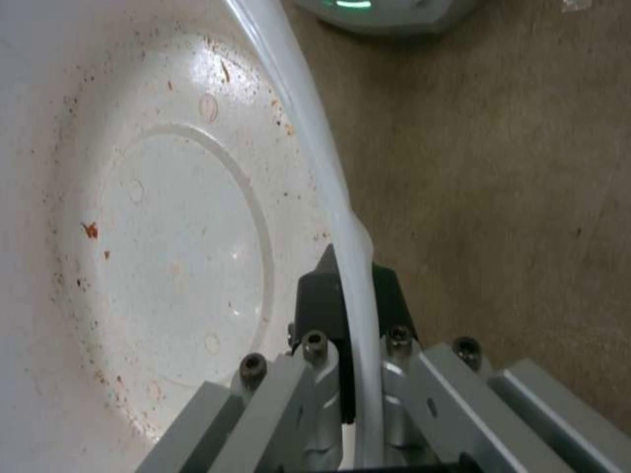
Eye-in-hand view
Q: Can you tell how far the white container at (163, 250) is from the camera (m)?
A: Approx. 0.19 metres
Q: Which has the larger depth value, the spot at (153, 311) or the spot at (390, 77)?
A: The spot at (390, 77)
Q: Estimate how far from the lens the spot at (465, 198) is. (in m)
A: Approx. 0.70 metres
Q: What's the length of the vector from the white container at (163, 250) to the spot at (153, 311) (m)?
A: Approx. 0.03 metres
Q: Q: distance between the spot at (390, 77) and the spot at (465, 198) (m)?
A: Approx. 0.26 metres
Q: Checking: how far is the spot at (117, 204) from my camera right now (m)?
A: Approx. 0.19 metres
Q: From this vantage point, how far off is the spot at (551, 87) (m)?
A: Approx. 0.61 metres
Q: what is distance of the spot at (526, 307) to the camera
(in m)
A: Approx. 0.68 metres
